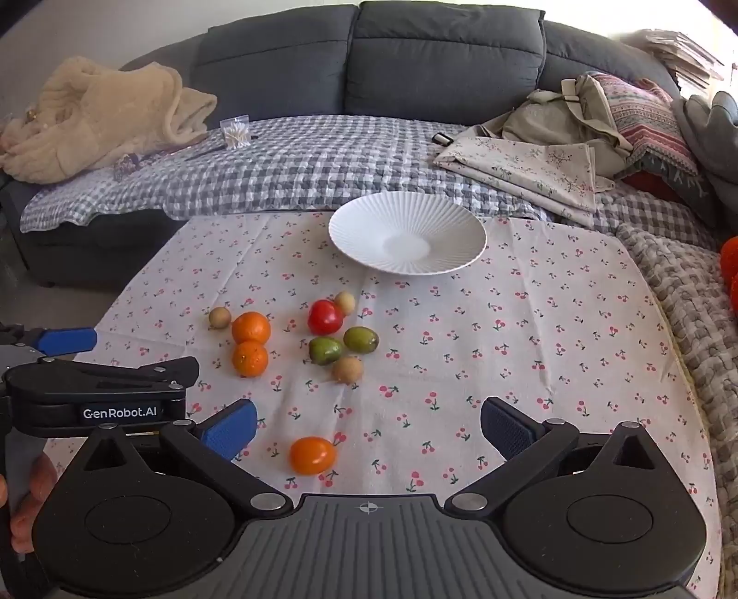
Q: Say the depth of the spot at (601, 91). (in metres)
A: 0.479
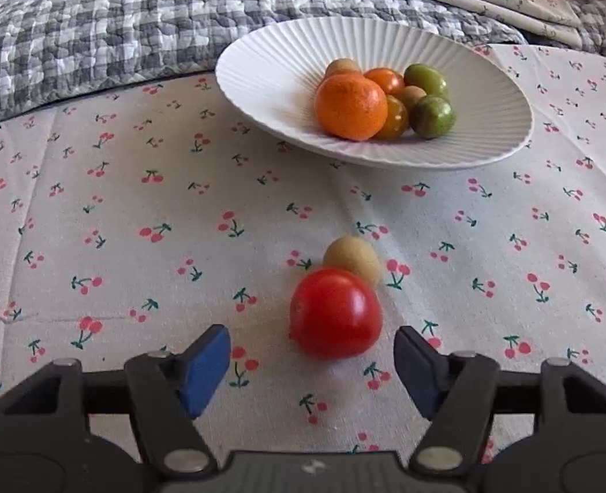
Q: Say the depth of the spot at (117, 310). (in metres)
A: 0.193
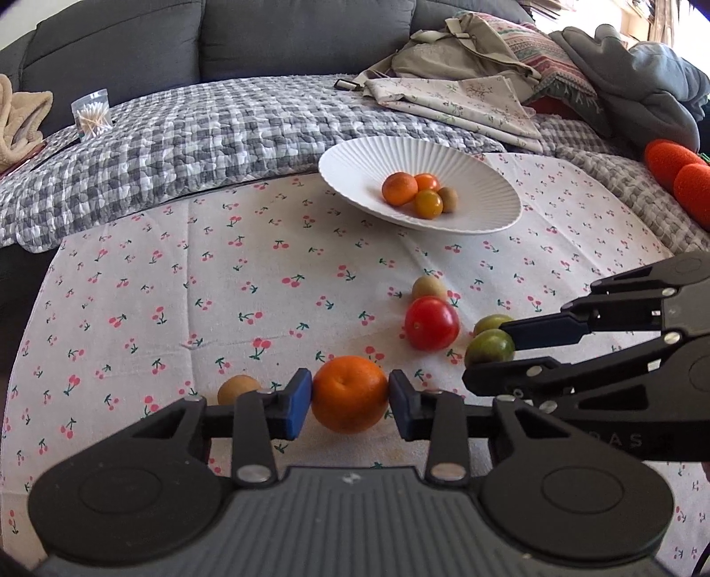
Q: Say the depth of the spot at (600, 116). (in metres)
A: 0.556
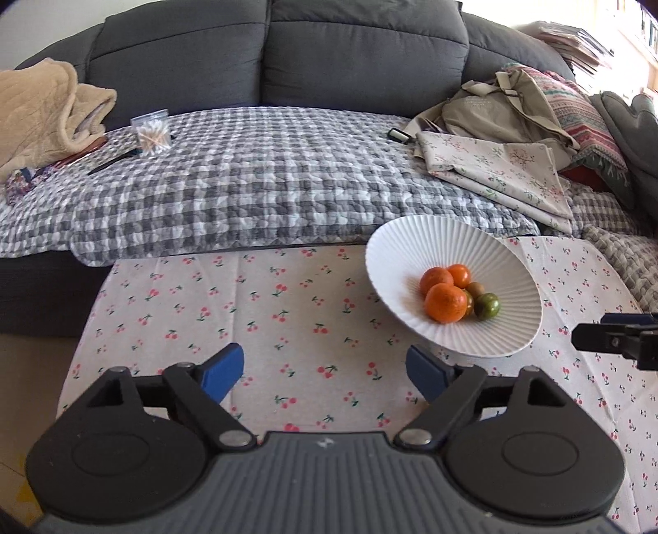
Q: Say the depth of the spot at (351, 490). (in metres)
A: 0.045
